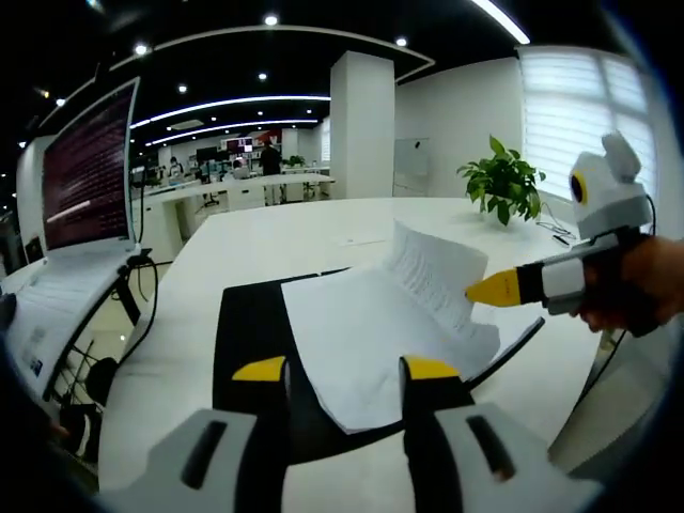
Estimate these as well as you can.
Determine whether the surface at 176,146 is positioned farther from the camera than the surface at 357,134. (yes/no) Yes.
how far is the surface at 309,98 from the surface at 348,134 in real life 2.84 m.
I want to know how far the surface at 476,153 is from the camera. 2.30 m.
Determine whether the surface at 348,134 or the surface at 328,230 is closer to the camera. The surface at 328,230.
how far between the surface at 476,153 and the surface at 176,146 7.44 m.
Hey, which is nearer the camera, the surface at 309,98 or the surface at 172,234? The surface at 172,234.
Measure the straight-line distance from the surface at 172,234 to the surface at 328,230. 2.31 m.
